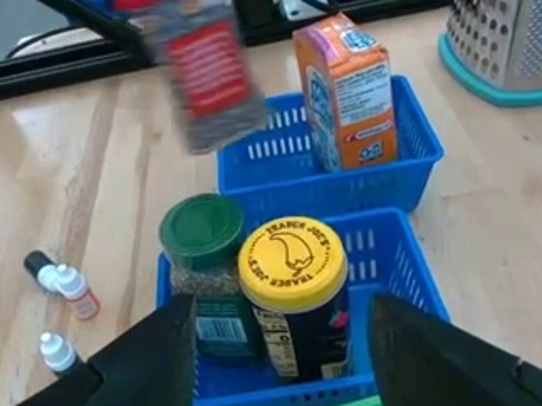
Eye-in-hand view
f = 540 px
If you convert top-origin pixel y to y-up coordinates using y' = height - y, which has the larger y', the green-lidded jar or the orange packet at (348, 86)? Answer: The orange packet.
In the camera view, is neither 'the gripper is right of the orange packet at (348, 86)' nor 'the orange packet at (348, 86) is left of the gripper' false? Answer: No.
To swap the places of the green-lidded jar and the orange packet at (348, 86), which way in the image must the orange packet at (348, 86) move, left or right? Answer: Left.
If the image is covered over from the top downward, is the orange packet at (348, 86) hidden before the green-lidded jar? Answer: Yes.
